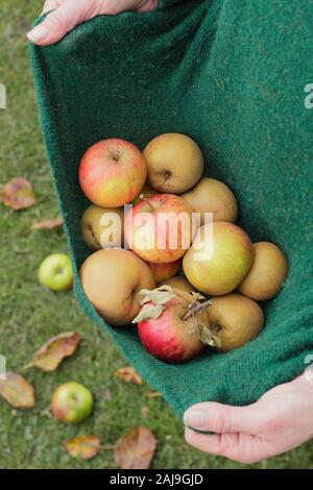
To pick up the apple at column 116, row 284, how wide is it across? Answer in millimeters. Reply in plain English.

About 78 millimeters across.

How wide is the red apple at column 160, row 228, so I know how far to open the claw? Answer in millimeters. Reply in plain English.

My estimate is 72 millimeters.

Looking at the picture, what's the actual width of the green apple at column 218, row 259? Answer in millimeters. Reply in plain English.

The green apple at column 218, row 259: about 74 millimeters.

